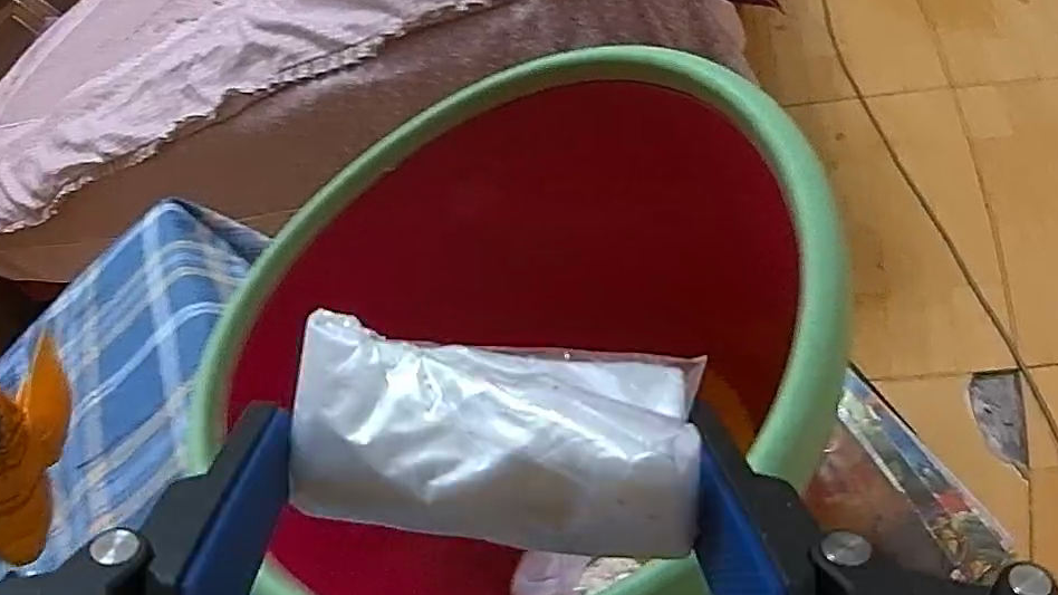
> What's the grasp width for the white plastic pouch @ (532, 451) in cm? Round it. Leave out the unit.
3
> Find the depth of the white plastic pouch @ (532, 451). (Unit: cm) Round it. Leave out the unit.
10
